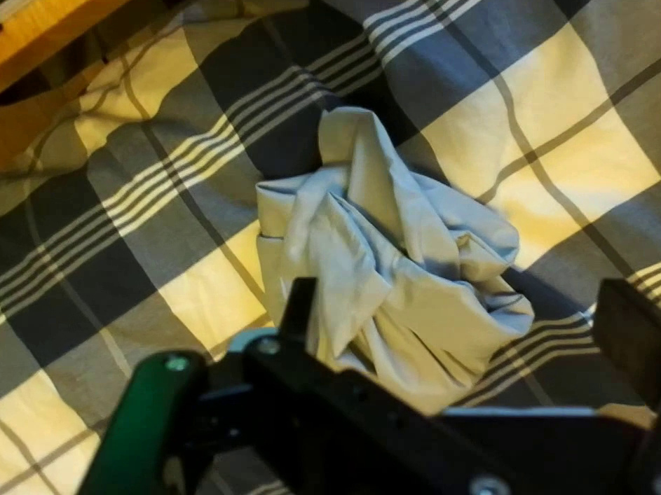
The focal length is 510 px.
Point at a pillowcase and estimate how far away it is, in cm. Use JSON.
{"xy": [389, 251], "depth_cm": 38.1}
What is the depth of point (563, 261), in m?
0.450
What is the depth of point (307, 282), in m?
0.153
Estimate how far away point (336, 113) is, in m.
0.417
